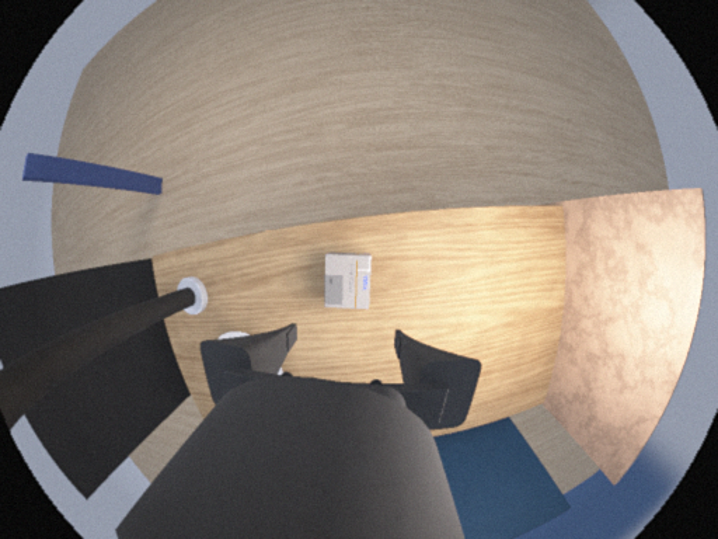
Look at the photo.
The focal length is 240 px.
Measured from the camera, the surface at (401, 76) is 112.9 centimetres away.
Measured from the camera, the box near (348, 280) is 40.9 centimetres away.
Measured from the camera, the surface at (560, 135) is 111.7 centimetres away.
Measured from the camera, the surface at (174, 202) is 128.1 centimetres away.
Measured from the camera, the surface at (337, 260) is 40.5 centimetres away.
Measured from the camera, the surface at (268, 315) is 48.2 centimetres away.
